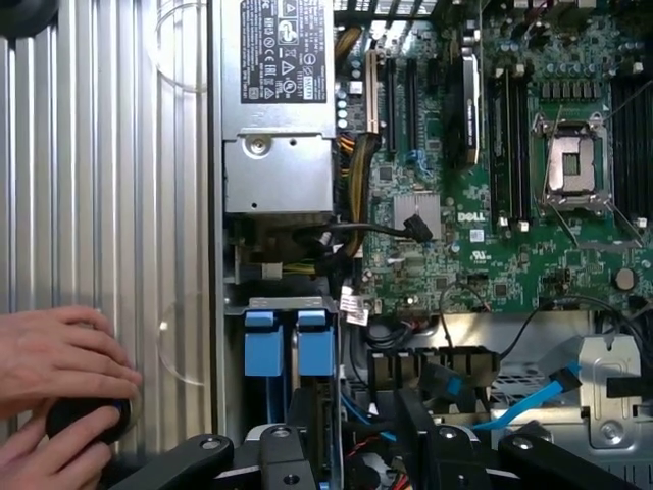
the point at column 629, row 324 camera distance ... 0.387m
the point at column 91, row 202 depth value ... 0.407m
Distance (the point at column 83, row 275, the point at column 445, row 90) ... 0.400m
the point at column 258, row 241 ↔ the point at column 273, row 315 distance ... 0.068m
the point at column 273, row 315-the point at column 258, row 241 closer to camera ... the point at column 273, row 315
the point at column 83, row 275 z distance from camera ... 0.406m
